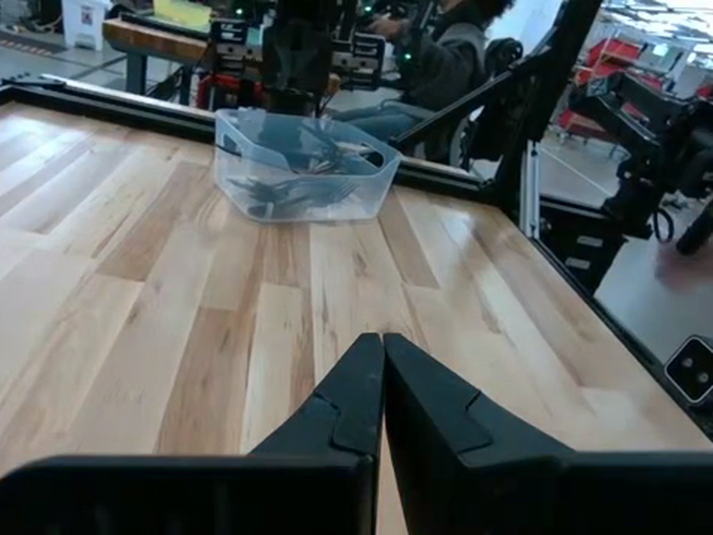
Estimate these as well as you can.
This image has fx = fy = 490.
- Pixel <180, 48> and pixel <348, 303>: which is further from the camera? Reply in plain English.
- Depth comparison of pixel <180, 48> and pixel <348, 303>: the farther is pixel <180, 48>.
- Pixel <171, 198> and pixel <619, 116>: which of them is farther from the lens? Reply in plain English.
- Between pixel <619, 116> and pixel <171, 198>, the one that lies farther from the camera is pixel <619, 116>.
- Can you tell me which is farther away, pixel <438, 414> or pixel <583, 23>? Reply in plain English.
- Between pixel <438, 414> and pixel <583, 23>, the one lying at greater depth is pixel <583, 23>.
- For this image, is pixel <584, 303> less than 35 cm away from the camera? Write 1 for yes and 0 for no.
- 0
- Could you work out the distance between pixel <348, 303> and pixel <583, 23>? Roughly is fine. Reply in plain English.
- The vector from pixel <348, 303> to pixel <583, 23> has a length of 53 cm.
